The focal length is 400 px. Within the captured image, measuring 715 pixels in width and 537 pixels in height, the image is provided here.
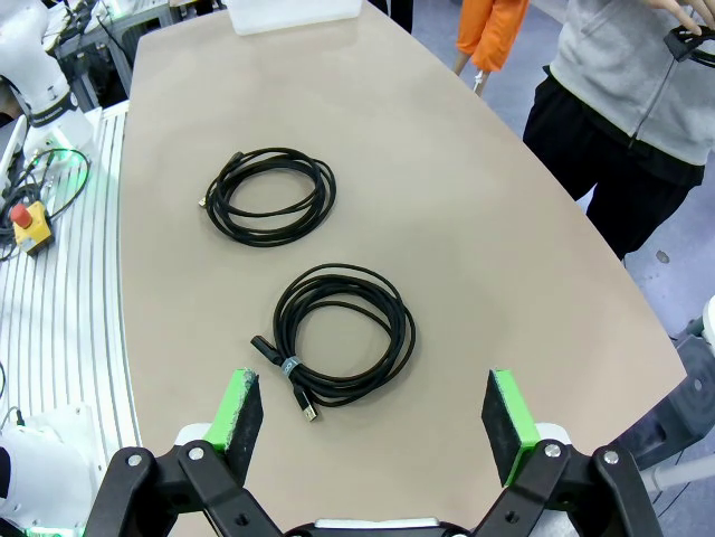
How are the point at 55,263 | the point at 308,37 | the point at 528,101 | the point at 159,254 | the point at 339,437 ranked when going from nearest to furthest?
the point at 339,437 < the point at 159,254 < the point at 55,263 < the point at 308,37 < the point at 528,101

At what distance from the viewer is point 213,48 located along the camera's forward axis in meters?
0.742

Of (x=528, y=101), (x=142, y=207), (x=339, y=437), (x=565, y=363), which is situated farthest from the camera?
(x=528, y=101)

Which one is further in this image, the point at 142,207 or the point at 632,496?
the point at 142,207

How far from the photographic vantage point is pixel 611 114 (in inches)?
23.37

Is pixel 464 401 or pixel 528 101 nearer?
pixel 464 401

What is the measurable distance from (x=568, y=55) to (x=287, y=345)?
70.5 centimetres

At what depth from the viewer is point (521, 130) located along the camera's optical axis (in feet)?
6.525

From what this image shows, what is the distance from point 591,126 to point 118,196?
0.948 m

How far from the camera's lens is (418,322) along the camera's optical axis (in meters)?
0.411

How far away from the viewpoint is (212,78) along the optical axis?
26.35 inches

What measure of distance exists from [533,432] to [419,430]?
27.4cm

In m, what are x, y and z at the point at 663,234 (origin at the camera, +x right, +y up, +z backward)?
(1.528, 0.218, -1.620)

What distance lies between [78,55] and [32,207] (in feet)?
5.239

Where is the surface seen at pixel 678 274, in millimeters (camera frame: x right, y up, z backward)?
(1519, 15, -1496)

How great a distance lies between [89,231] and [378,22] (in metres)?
0.760

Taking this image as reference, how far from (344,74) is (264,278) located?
0.434 m

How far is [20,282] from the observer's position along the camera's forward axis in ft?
1.991

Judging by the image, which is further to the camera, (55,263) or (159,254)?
(55,263)

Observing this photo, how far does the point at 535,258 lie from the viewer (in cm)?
45.2

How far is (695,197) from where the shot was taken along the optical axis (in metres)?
1.778

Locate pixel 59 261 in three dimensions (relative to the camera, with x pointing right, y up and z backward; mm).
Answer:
(-578, 32, -630)

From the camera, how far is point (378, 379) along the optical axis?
1.189 ft
